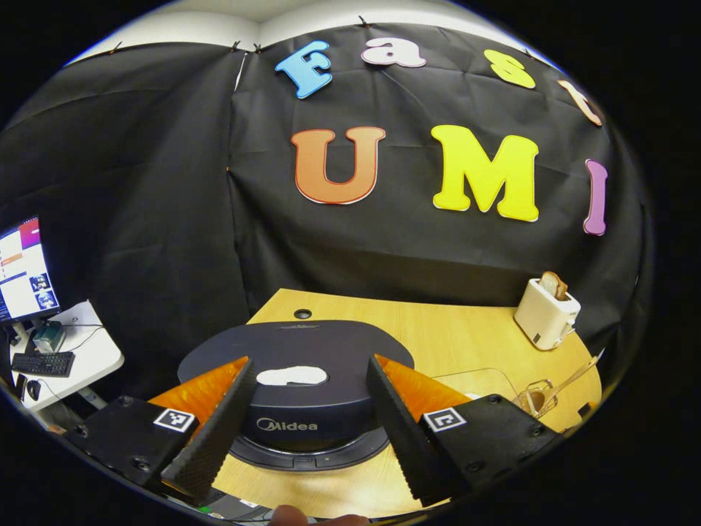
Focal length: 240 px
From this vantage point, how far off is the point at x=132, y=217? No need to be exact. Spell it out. forty-eight centimetres
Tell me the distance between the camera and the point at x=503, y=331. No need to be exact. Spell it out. fifty-five centimetres
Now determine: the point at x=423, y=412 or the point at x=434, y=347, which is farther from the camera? the point at x=434, y=347
